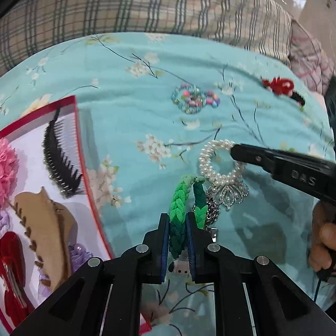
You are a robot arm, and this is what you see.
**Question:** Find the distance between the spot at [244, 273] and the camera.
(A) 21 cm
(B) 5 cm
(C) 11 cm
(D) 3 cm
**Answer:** B

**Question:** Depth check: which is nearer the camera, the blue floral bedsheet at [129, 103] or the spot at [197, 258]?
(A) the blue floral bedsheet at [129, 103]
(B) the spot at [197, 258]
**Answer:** B

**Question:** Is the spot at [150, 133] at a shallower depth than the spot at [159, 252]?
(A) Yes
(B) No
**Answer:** B

